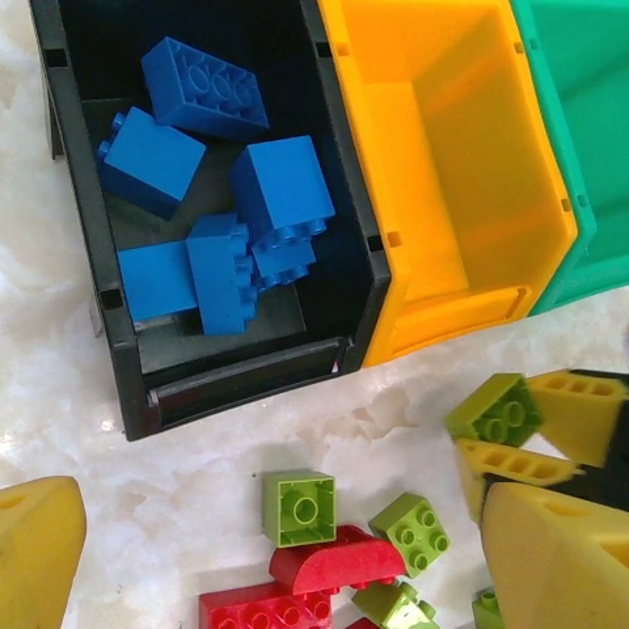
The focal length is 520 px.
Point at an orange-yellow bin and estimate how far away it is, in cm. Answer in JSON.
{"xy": [459, 163], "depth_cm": 31.7}
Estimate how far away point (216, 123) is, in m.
0.251
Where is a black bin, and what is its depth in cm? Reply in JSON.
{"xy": [102, 39], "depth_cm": 21.5}
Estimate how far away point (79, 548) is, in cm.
9.4
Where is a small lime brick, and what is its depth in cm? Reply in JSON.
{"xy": [298, 498], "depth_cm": 25.5}
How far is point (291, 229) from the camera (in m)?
0.225
